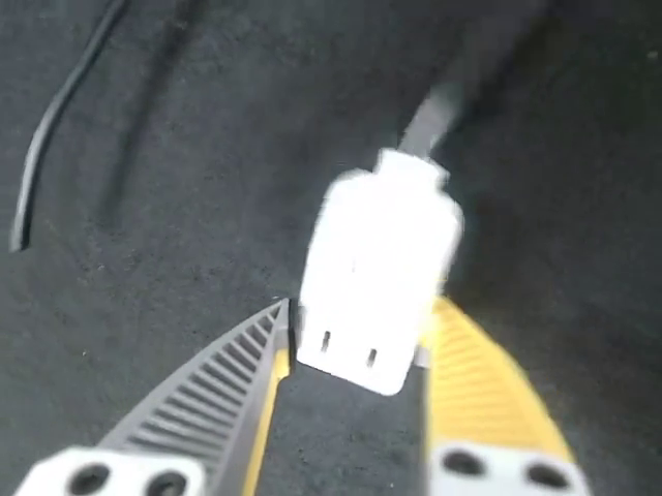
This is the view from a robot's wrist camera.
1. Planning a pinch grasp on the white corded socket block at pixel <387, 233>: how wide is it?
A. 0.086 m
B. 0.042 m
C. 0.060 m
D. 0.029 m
D
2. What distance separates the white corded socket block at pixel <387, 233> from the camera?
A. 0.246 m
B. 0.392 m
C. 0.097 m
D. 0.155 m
C
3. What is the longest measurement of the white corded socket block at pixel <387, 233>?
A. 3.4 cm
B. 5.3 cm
B
